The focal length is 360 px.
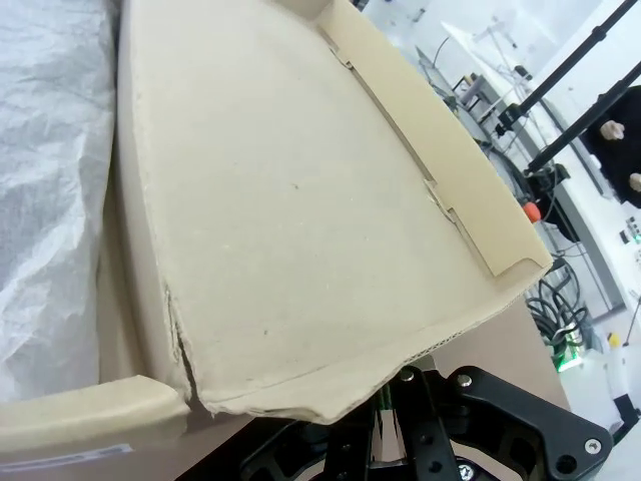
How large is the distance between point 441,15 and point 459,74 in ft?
1.52

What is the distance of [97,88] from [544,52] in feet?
5.41

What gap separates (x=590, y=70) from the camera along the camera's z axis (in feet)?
3.58

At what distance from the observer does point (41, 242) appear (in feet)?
0.37

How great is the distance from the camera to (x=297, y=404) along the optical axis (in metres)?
0.08

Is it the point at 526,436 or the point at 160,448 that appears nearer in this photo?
the point at 526,436

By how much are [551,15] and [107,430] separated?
178.7 cm

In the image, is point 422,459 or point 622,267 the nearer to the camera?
point 422,459

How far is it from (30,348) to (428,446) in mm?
120

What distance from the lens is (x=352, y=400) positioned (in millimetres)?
77

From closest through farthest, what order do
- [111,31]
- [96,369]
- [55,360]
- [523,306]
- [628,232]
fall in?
[55,360] < [96,369] < [111,31] < [523,306] < [628,232]

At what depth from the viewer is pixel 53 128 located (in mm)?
132

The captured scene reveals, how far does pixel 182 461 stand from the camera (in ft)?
0.52

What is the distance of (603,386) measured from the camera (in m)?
0.37

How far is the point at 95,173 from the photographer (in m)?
0.14

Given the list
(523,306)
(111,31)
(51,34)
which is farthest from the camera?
(523,306)

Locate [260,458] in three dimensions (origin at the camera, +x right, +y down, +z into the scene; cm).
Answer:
(-1.5, 5.2, 7.8)

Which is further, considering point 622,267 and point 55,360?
point 622,267

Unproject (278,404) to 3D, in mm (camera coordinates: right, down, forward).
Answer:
(-10, 36, 77)

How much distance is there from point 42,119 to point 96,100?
0.05 metres

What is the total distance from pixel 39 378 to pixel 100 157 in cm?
11.1

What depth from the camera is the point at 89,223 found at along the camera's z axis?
0.13m

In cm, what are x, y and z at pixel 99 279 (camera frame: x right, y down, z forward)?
(-12.7, 1.9, 18.1)
